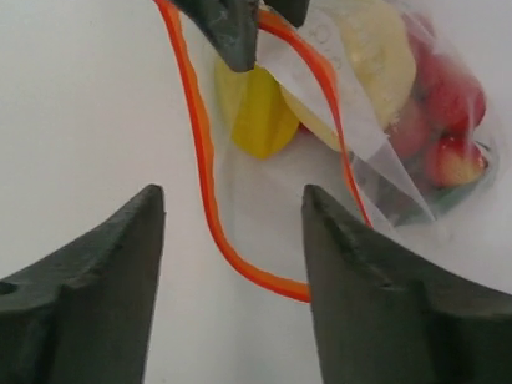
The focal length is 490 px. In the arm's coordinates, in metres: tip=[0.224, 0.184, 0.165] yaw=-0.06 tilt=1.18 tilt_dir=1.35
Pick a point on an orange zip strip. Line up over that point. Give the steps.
Orange zip strip: pixel (272, 23)
Spot straight below the gripper: (137, 230)
Offset right in the picture ≈ 0.024 m
Offset up in the picture ≈ 0.073 m
Picture right, in the arm's axes = (cos(yaw), sin(yaw)) = (cos(-0.06), sin(-0.06)) = (0.998, -0.060)
Picture up, in the arm's axes = (-sin(yaw), cos(yaw)) = (0.060, 0.998)
Move = offset right × picture right + offset up × picture up = 0.024 × (0.998, -0.060) + 0.073 × (0.060, 0.998) = (0.028, 0.071) m
New position = tip + move = (0.224, 0.184) + (0.028, 0.071) = (0.252, 0.255) m
Length of the move = √(0.028² + 0.071²) = 0.076 m
Already lined up (within 0.02 m)? 0.076 ≥ 0.02, so no
